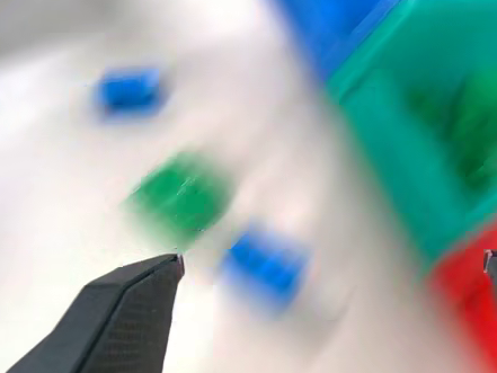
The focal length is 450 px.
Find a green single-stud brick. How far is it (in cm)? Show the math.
Position in the image: (184, 196)
Opposite edges: (157, 170), (211, 225)
Span in pixels = √((211 − 157)² + (225 − 170)²) = 77 px
Real span ≈ 3.6 cm
Distance from the camera = focal length × real span ÷ span in pixels = 450 × 3.6 ÷ 77 = 21.0 cm
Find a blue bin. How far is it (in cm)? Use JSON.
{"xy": [310, 0], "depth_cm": 27.1}
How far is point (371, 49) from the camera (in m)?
0.222
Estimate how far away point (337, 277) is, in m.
0.218
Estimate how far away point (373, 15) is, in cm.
22.3
